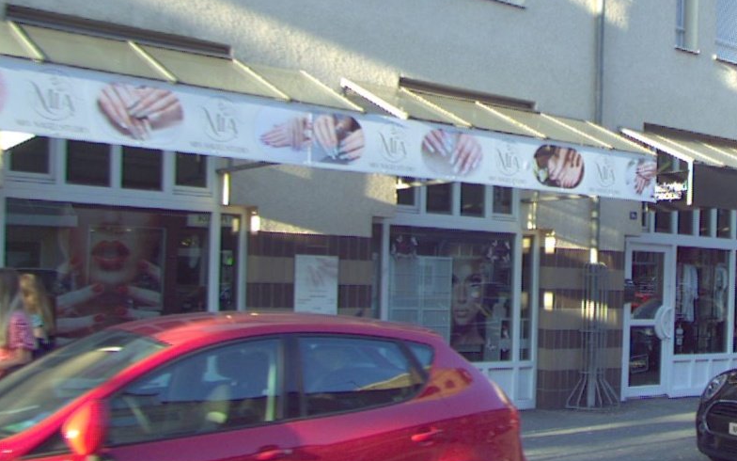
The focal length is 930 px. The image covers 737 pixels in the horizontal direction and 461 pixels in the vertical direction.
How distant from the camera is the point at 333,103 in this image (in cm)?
854

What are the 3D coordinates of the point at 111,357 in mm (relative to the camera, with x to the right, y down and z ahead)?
(-1165, 560, 4363)

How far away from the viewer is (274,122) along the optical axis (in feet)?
27.0

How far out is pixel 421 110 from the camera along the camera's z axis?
1083cm

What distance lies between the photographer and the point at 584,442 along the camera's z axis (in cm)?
921

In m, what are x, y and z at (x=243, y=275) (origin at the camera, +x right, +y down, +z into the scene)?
(-1.26, 0.45, 9.69)

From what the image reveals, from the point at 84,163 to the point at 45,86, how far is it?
8699 mm

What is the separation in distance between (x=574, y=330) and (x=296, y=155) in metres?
5.07

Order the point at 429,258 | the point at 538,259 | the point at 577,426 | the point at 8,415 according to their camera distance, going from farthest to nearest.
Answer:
the point at 538,259 → the point at 429,258 → the point at 577,426 → the point at 8,415

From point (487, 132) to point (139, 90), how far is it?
348cm

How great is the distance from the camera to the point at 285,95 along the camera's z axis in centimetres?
984

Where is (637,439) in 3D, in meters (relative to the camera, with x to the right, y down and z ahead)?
(2.81, 2.09, 9.39)

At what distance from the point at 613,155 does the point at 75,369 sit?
24.0 feet

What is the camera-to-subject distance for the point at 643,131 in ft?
38.7

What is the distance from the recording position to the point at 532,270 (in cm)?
1175

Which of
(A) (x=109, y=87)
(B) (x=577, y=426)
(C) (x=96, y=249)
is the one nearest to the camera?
(A) (x=109, y=87)

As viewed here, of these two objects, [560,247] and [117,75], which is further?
[560,247]

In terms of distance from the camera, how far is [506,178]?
9538mm

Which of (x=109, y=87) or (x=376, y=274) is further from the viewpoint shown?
(x=376, y=274)

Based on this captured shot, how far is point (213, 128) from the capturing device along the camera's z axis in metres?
7.96

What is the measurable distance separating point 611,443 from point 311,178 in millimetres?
4056

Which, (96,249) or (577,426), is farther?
(577,426)

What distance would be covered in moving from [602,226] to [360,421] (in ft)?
26.7
